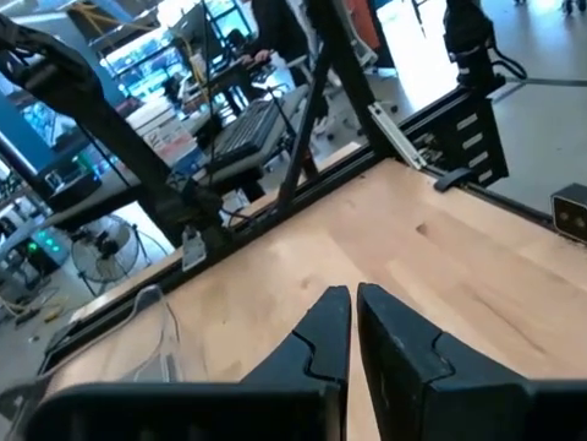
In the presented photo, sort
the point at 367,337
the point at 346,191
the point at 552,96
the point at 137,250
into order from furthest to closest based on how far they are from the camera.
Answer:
the point at 137,250
the point at 552,96
the point at 346,191
the point at 367,337

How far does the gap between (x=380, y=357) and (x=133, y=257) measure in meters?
3.319

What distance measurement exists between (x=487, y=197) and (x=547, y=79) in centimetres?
263.7

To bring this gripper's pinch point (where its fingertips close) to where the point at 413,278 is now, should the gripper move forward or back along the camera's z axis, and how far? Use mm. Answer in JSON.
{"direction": "forward", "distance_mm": 338}

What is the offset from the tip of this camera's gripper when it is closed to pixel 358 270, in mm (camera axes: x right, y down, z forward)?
(70, 44, 402)

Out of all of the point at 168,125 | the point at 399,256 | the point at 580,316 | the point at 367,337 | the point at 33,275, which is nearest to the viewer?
the point at 367,337

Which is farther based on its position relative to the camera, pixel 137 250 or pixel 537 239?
pixel 137 250

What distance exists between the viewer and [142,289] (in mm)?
765

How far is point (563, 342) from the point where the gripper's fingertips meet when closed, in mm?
288

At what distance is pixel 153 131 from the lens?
3.079ft

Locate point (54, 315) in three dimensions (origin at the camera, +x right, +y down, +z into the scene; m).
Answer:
(-2.004, 0.796, 3.392)

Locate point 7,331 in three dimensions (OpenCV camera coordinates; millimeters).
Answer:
(-2539, 986, 3608)

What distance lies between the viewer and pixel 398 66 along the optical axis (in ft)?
13.417

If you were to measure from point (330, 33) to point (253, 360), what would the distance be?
1.701 feet

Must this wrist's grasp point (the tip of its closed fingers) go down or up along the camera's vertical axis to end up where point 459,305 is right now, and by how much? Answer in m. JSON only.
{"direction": "down", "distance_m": 0.064}

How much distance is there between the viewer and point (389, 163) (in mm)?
725

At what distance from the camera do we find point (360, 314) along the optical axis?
100mm

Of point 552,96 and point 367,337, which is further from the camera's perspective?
point 552,96

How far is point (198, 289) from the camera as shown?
690 mm

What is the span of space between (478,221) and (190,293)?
0.480m

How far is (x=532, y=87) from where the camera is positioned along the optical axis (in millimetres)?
2544

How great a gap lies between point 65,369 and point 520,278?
0.714 m

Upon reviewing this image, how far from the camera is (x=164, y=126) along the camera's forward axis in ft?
3.113

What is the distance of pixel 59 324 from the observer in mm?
3176

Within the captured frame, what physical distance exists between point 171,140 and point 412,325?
0.960 meters

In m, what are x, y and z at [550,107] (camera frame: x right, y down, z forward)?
(1.500, -0.660, 2.227)

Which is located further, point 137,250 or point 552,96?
point 137,250
